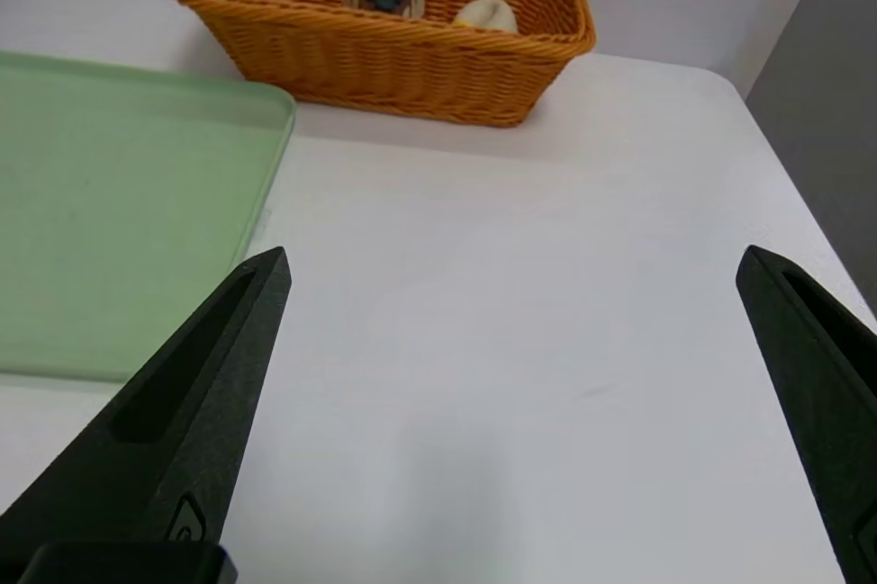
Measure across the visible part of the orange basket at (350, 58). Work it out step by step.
Actual size: about 25.6 cm
Edge pixels: (221, 44), (593, 44)
Apparent size = 593 - 221 = 372 px
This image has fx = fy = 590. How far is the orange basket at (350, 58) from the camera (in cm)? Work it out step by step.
Depth = focal length * actual size / apparent size = 590 * 25.6 / 372 = 40.6 cm
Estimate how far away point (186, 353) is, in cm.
8.8
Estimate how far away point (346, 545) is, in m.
0.242
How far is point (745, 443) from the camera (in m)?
0.301
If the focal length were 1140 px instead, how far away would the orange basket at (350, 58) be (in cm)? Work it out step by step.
Depth = focal length * actual size / apparent size = 1140 * 25.6 / 372 = 78.5 cm
